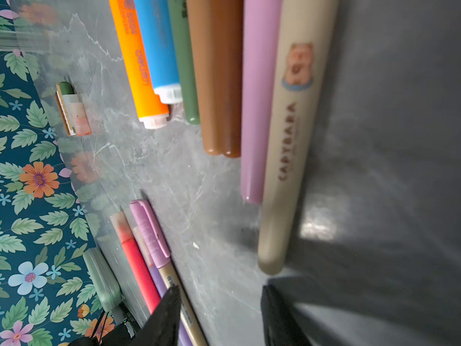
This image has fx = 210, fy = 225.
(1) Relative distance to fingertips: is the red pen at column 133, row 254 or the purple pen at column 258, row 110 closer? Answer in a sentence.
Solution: Out of the red pen at column 133, row 254 and the purple pen at column 258, row 110, the TCP is closer to the purple pen.
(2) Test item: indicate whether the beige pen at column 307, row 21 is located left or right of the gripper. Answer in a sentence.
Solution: Relative to my fingers, the beige pen at column 307, row 21 is on my right.
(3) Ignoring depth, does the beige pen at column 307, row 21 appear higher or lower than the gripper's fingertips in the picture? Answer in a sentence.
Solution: In the picture, the beige pen at column 307, row 21 appears higher than the gripper's fingertips.
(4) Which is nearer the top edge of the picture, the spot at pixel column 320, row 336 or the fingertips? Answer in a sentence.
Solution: The fingertips are nearer the top of the picture than the spot at pixel column 320, row 336.
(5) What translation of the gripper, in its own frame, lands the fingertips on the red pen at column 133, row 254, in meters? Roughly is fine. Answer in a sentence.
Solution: The fingertips will meet the red pen at column 133, row 254 after a gripper-frame move of 0.10 m left, 0.10 m down and 0.12 m forward.
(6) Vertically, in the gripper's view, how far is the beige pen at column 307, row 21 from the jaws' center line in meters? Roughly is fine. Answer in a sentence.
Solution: To bring the jaws onto the beige pen at column 307, row 21 vertically in the wrist view, the gripper should travel 0.10 m up.
